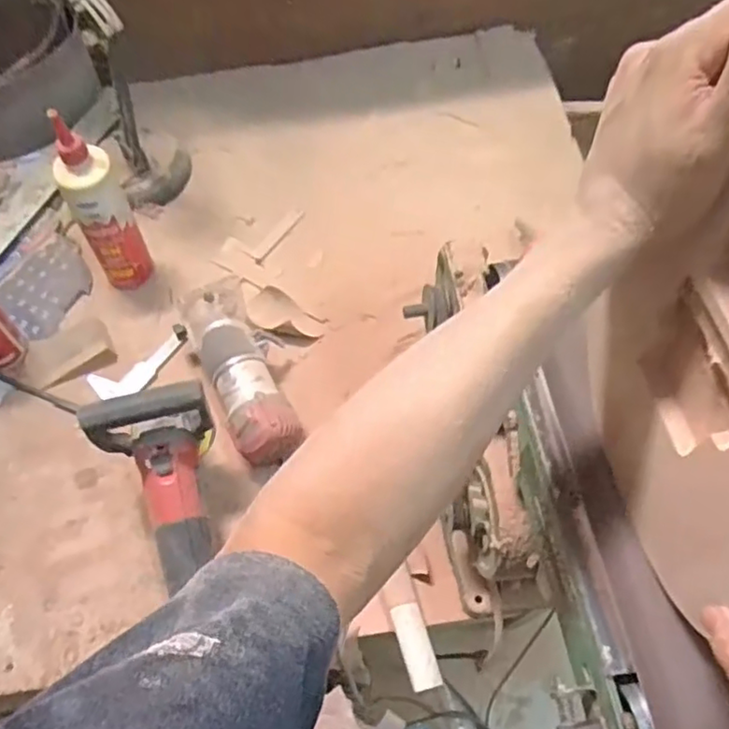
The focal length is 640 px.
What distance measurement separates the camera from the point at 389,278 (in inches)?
35.42

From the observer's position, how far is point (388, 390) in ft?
1.093

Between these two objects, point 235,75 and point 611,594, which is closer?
point 611,594

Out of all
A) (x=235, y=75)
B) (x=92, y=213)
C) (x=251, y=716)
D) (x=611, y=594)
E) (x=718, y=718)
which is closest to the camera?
(x=251, y=716)

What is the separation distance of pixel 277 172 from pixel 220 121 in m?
0.125

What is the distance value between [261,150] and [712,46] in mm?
737

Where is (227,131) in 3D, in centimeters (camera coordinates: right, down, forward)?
(-20.4, -32.8, 100.0)

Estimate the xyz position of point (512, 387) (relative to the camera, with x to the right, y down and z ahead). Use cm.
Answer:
(7.7, 1.5, 34.8)

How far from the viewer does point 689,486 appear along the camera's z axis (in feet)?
1.269

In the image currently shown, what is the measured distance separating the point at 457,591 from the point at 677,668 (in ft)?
0.982

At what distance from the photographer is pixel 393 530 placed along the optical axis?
1.026 feet

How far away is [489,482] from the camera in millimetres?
576

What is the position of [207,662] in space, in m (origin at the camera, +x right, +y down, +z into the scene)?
(-0.056, 0.106, 0.210)

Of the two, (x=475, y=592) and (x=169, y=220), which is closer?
(x=475, y=592)

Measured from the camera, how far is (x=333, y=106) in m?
1.028

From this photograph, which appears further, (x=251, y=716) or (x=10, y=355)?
(x=10, y=355)

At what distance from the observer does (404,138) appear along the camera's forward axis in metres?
0.987

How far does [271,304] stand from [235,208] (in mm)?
174

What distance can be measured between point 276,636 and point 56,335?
2.378 feet

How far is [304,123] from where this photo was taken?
39.73 inches

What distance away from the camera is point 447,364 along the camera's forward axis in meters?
0.339

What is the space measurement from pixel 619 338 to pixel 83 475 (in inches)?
23.65

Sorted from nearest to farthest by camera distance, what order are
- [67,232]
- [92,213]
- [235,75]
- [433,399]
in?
1. [433,399]
2. [92,213]
3. [67,232]
4. [235,75]
